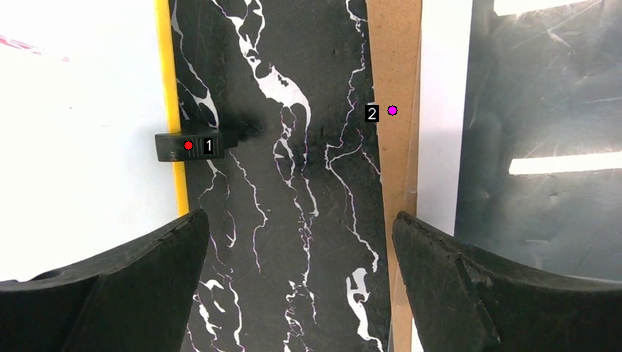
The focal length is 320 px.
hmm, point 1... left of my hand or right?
Easy: left.
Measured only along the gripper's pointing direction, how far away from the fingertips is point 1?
Something like 0.03m.
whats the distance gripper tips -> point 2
I estimate 0.06m.
